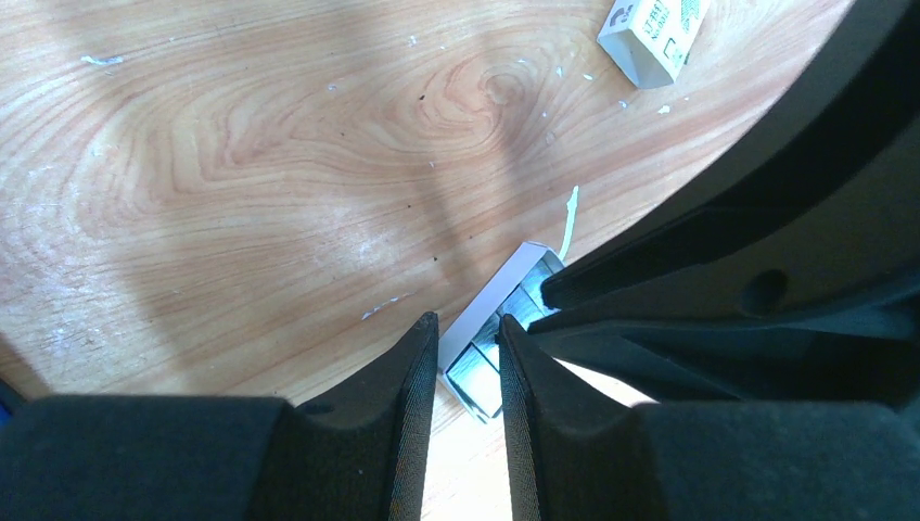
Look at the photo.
Would you say the box at <647, 37> is less than 73 mm from the gripper's fingertips? (yes/no)
no
